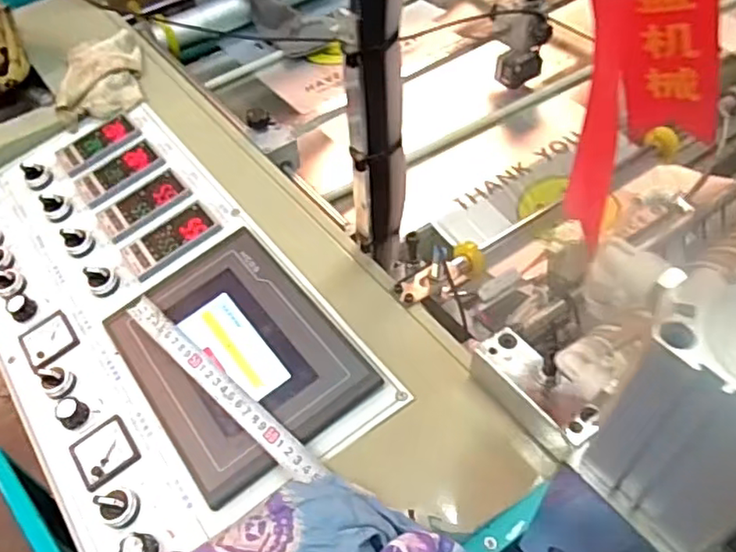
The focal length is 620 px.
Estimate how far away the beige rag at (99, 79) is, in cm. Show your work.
Opposite edges: (123, 27), (122, 115)
True size ≈ 10.7 cm
Apparent size = √((123 - 122)² + (115 - 27)²) = 88 px
Depth = focal length · true size / apparent size = 620 · 10.7 / 88 = 75.4 cm
